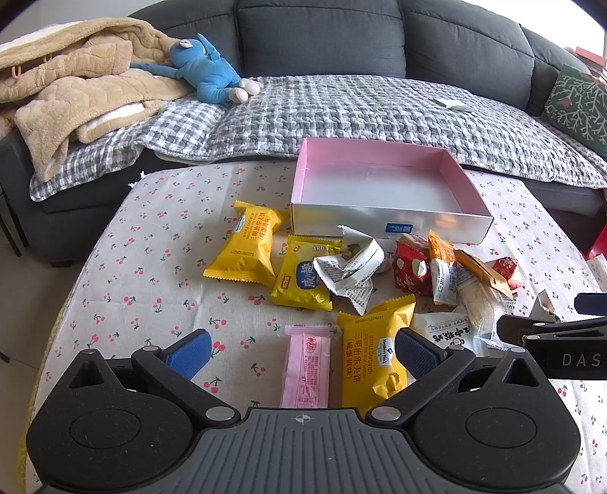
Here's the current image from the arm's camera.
How far does the camera sit from the spot at (303, 289) in centimetres? Number only. 26.8
How far from the spot at (167, 63) is the flat pink foil bar at (306, 366) in centimetres? Number only. 92.5
Does the spot at (482, 307) fall at a range of less than 40 cm from the camera? (yes/no) Yes.
what depth is the spot at (344, 121) at
Use centimetres. Number only. 47.4
Find the depth of the flat pink foil bar at (306, 366). Use centimetres. Number only. 21.0
Tell me the depth offset from the spot at (220, 363) to the spot at (167, 63). Use centimetres. Number only. 40.3
Is it the case that the spot at (330, 205) lies farther from the camera than the spot at (247, 369)? (yes/no) Yes.
